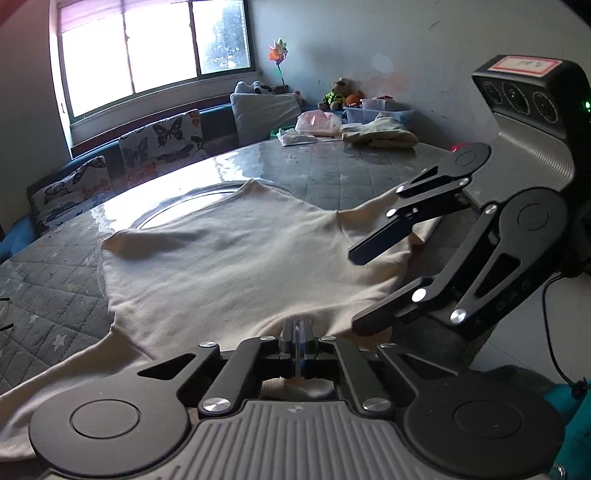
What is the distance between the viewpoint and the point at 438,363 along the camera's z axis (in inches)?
3.24

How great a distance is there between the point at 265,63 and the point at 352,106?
4.595ft

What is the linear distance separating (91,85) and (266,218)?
2.785 metres

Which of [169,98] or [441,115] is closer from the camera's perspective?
[441,115]

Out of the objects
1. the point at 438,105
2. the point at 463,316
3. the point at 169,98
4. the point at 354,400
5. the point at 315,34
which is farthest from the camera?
the point at 169,98

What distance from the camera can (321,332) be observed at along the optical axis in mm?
195

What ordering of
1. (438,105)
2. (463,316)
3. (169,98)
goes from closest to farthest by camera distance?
(463,316) → (438,105) → (169,98)

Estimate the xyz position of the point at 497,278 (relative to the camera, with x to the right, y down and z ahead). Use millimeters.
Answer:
(95, 9, 104)

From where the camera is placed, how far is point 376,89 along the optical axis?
1.698m

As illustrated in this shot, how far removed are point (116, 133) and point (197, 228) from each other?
209.0 cm

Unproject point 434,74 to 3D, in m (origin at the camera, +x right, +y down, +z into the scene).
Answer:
(0.884, -1.187, 1.295)

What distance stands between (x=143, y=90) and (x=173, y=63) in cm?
41.4

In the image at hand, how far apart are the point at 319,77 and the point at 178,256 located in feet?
7.750

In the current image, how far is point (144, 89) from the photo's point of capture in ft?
6.597

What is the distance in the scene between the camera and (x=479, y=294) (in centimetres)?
10.5

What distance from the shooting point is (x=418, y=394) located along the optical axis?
0.062 metres

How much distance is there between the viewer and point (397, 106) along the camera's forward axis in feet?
5.140

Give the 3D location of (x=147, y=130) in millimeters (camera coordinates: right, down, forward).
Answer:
(-1006, -872, 1507)

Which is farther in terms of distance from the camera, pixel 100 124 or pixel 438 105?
pixel 100 124

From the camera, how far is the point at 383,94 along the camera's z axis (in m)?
1.685

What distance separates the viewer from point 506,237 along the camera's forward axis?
104 millimetres

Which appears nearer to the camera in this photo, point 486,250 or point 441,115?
point 486,250

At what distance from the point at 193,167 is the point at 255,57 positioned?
2.756m
